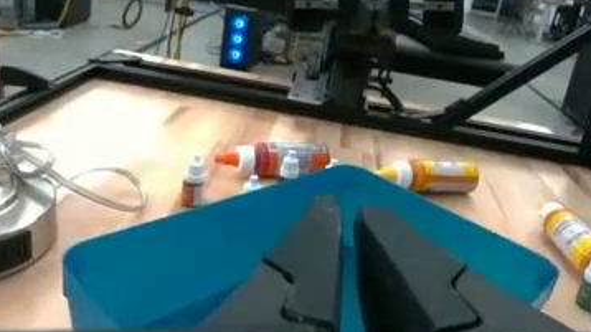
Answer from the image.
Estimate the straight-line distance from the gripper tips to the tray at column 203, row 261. ~26 cm
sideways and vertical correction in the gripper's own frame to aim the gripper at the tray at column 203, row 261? left 8 cm, then down 14 cm
